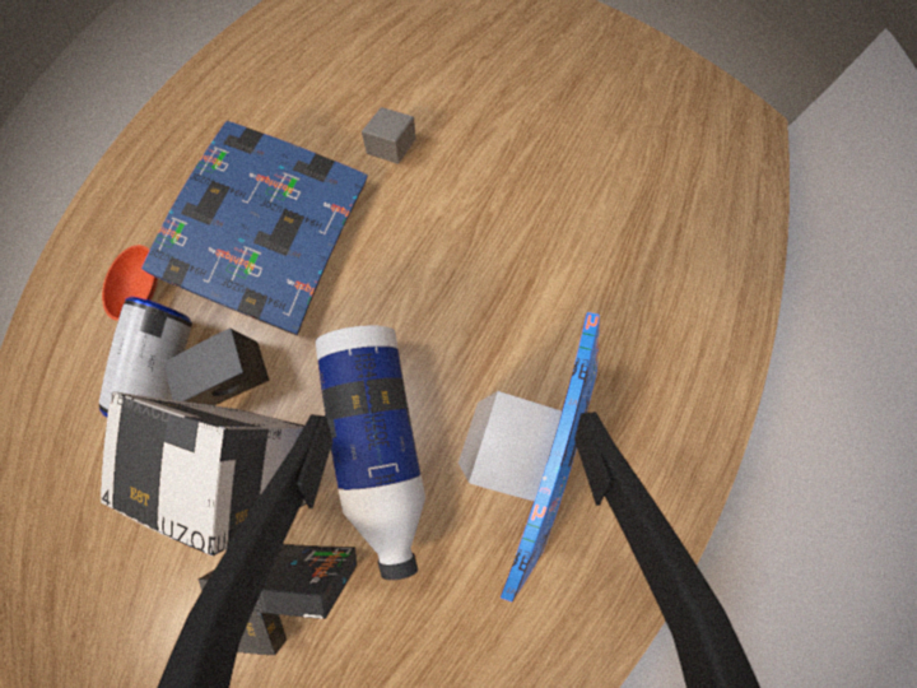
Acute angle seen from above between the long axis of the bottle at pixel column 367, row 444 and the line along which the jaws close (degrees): 80
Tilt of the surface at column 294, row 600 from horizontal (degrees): 1
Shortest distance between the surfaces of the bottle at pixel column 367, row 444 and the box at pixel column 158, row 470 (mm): 16
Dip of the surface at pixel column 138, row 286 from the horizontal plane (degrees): 0
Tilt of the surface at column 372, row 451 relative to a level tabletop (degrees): 9
